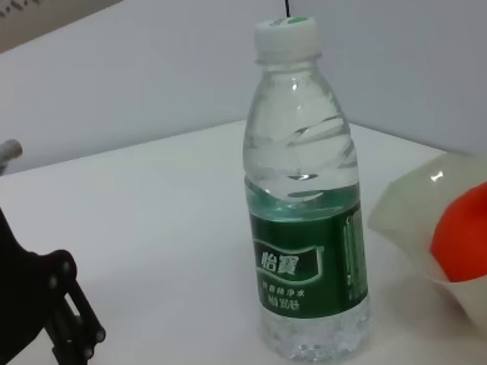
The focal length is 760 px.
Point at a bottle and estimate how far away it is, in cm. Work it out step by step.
Pixel: (307, 204)
Edges: (286, 19), (318, 361)
Size in the image = √((318 - 286)² + (361 - 19)²) = 343 px
Actual size ≈ 18.1 cm
Distance from the camera = focal length × actual size / size in the image = 760 × 18.1 / 343 = 40.1 cm
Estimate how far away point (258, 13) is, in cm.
92.7
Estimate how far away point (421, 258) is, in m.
0.415
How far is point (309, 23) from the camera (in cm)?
37.0
